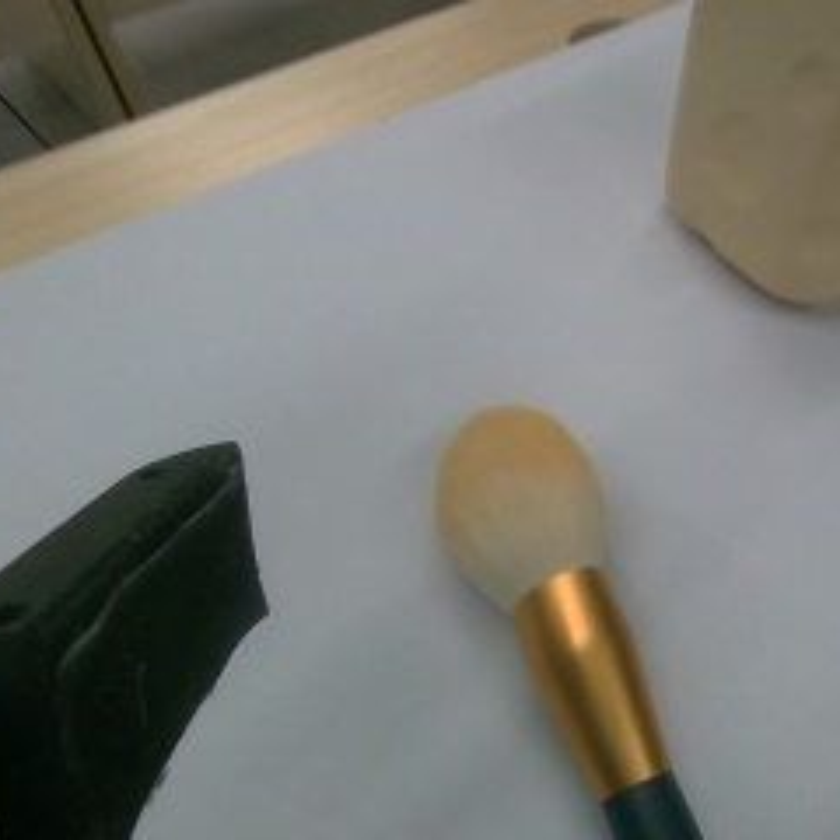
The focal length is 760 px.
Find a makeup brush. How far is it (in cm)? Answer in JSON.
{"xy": [516, 481], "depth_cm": 17.7}
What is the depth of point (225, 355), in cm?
24.4
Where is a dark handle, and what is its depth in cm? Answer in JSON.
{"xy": [659, 803], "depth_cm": 15.3}
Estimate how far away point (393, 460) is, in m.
0.221
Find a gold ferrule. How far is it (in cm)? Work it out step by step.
Pixel: (568, 614)
Endpoints: (547, 585), (644, 779)
Size in the image = √((644 - 547)² + (779 - 585)²) = 217 px
Real size ≈ 4.4 cm
Distance from the camera = focal length × real size / size in the image = 760 × 4.4 / 217 = 15.4 cm
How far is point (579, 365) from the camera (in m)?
0.243
